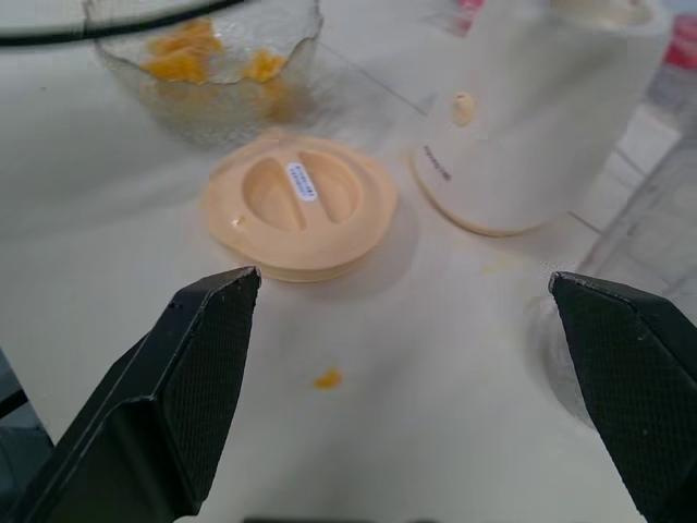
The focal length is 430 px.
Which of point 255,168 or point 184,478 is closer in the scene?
point 184,478

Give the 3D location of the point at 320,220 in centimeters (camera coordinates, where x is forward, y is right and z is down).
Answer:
(29.2, -1.6, -2.9)

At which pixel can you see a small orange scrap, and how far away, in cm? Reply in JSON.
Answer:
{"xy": [326, 378], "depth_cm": 24.4}

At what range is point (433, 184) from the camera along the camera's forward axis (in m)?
0.318

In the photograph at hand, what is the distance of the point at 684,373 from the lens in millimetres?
61

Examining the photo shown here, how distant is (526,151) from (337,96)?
0.218m

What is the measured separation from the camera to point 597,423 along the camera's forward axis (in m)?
0.082

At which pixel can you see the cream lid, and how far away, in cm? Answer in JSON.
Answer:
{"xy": [301, 206], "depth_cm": 29.5}

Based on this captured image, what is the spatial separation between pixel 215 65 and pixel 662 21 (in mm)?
347

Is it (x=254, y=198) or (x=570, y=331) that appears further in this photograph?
(x=254, y=198)

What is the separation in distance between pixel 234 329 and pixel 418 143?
0.885ft

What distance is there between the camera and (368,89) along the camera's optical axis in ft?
1.445

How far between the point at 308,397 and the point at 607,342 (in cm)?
18.2

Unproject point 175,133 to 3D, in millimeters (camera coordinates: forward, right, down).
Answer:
(355, -142, -109)

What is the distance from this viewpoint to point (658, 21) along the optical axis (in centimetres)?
24.3

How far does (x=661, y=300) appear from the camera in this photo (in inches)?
2.91

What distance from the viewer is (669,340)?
0.065 m

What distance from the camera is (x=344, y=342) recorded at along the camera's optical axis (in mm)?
260

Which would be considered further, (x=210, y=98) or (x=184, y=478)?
(x=210, y=98)
